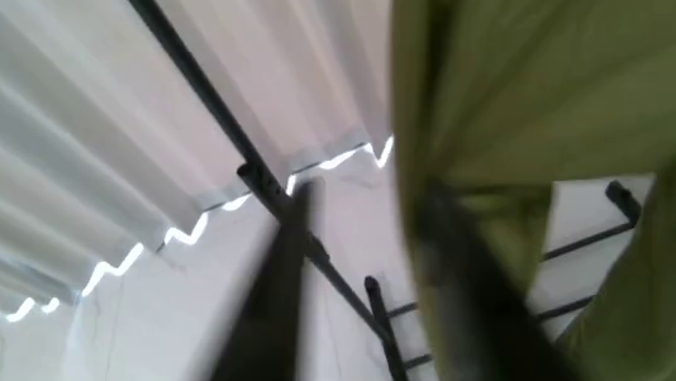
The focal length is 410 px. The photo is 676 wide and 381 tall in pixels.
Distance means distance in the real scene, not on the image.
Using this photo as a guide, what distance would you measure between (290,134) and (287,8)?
17.31 inches

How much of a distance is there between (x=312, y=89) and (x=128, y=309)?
1015mm

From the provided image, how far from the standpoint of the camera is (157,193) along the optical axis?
1.436m

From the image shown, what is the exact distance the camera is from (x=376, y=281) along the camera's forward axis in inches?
46.68

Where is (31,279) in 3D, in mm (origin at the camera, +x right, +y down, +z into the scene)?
(-1128, 326, 1463)

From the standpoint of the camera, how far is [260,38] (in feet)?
3.836

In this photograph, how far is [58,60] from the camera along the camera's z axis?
3.543ft

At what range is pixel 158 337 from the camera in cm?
133.2

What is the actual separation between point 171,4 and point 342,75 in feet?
1.675

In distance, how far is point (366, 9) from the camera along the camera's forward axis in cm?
119.0

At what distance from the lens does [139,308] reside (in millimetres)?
1431

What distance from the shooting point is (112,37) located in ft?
3.461

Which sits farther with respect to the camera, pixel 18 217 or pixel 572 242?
pixel 18 217

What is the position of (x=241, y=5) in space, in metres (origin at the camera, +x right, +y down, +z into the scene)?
(-0.258, -0.491, 1.093)

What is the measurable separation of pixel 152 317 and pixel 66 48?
0.877m

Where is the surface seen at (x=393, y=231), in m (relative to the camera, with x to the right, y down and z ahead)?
(0.171, 0.128, 1.284)

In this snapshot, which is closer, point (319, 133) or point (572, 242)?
point (572, 242)

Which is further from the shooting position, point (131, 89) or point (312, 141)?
point (312, 141)

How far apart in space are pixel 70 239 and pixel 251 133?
75.6cm

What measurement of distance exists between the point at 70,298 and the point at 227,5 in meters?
1.265

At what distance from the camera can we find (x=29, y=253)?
4.601 feet
